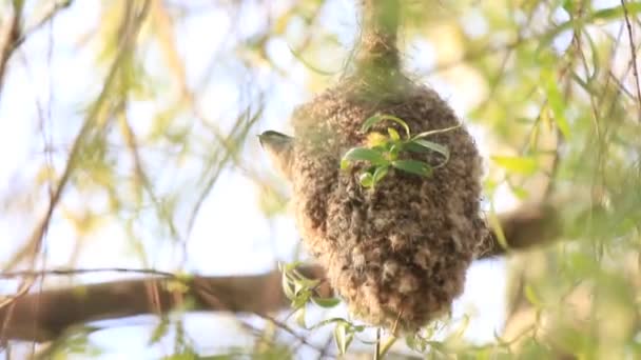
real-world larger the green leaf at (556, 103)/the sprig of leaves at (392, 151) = The sprig of leaves
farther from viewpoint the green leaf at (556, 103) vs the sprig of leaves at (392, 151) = The green leaf
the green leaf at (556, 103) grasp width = 0.011 meters
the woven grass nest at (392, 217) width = 0.109 meters
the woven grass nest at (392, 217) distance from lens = 0.963 meters
